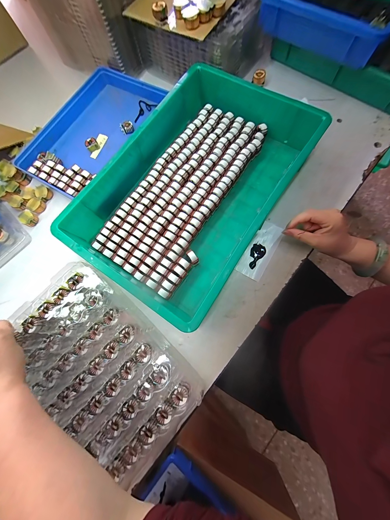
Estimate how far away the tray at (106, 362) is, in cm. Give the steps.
Opposite edges: (26, 302), (168, 443)
Real span ≈ 31.3 cm
Apparent span = √((168 − 26)² + (443 − 302)²) = 200 px
Focal length ≈ 200 px
Depth = focal length × real span / apparent span = 200 × 31.3 / 200 = 31.3 cm
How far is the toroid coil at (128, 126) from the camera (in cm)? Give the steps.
Opposite edges: (119, 127), (134, 127)
Real span ≈ 3.2 cm
Apparent span = 134 − 119 = 15 px
Depth = focal length × real span / apparent span = 200 × 3.2 / 15 = 42.7 cm
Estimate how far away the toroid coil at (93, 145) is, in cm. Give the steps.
Opposite edges: (88, 138), (94, 151)
Real span ≈ 3.2 cm
Apparent span = √((94 − 88)² + (151 − 138)²) = 14 px
Depth = focal length × real span / apparent span = 200 × 3.2 / 14 = 45.7 cm
